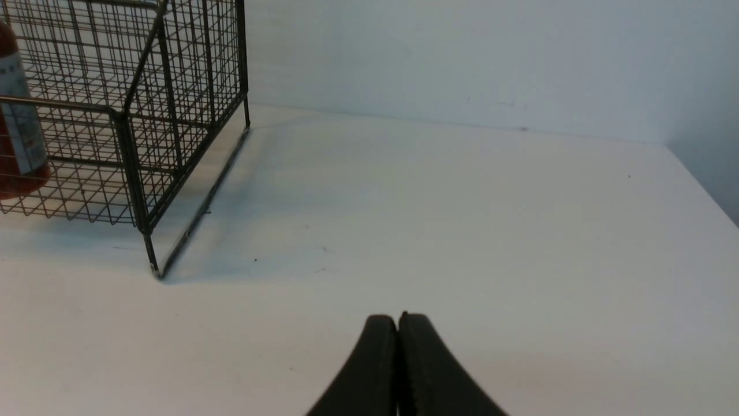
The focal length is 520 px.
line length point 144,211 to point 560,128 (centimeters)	45.3
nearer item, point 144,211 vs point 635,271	point 144,211
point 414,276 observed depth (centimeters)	38.9
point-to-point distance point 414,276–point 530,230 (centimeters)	12.4
